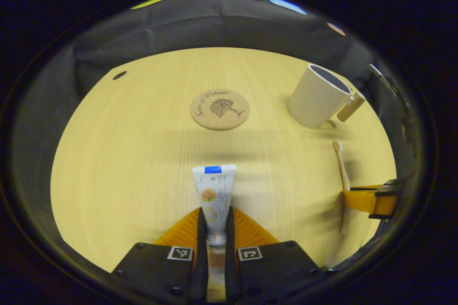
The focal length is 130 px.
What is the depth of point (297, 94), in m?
0.17
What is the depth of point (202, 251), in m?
0.07
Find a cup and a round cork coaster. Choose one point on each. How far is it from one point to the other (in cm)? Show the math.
Cup: pixel (311, 98), depth: about 14.8 cm
Round cork coaster: pixel (219, 108), depth: about 21.8 cm
Offset across the image: about 13.9 cm
Depth offset = 21.8 - 14.8 = 7.0 cm
Straight-line distance = sqrt(offset across the image^2 + depth offset^2) = sqrt(13.9^2 + 7.0^2) = 15.6 cm
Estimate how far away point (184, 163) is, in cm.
18.2
